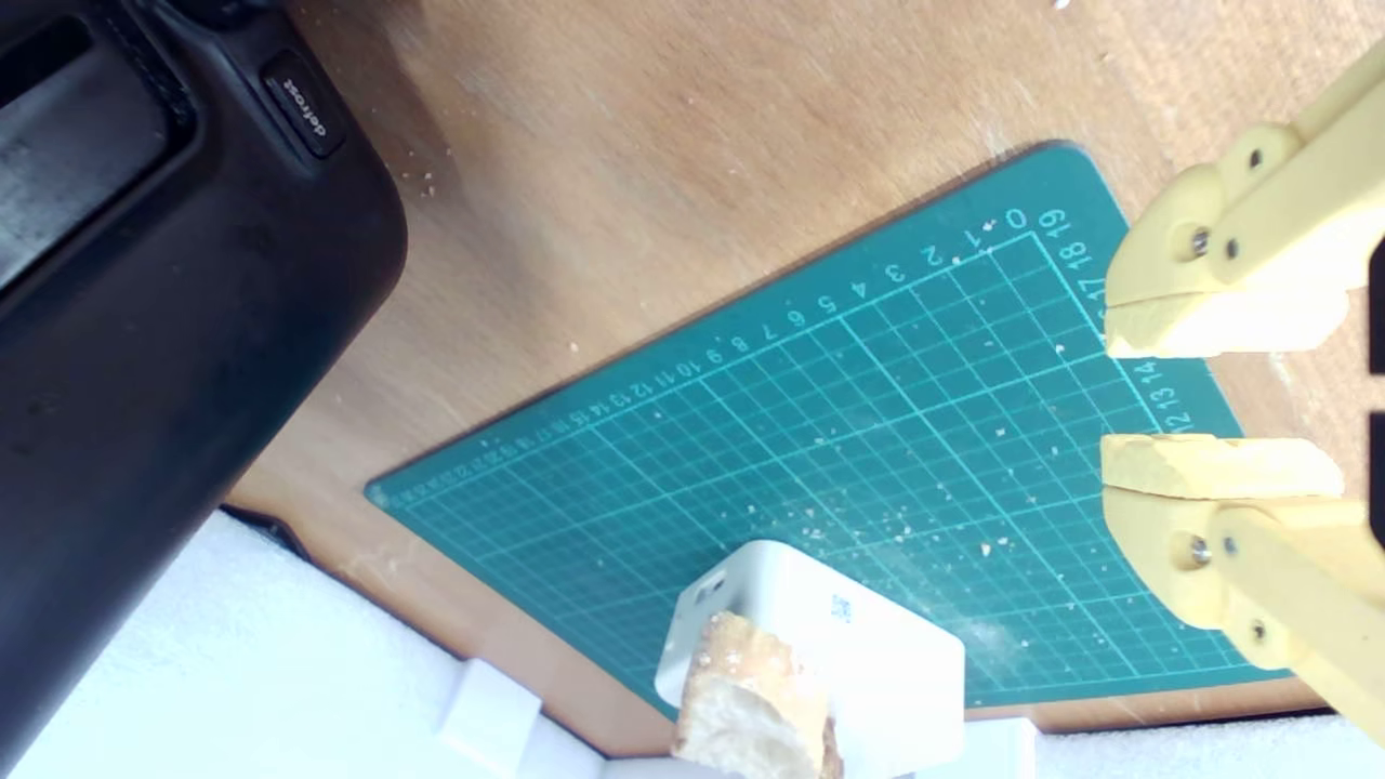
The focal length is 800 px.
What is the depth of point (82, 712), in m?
0.488
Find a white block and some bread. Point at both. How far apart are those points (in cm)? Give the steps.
White block: at (488, 723), depth ≈ 66.8 cm
Bread: at (752, 715), depth ≈ 40.3 cm
Gap in the image plane ≈ 21.9 cm
Depth gap = 66.8 − 40.3 = 26.5 cm
Distance = √(gap in the image plane² + depth gap²) = √(21.9² + 26.5²) = 34.4 cm
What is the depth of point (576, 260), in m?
0.338
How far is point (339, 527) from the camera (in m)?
0.577
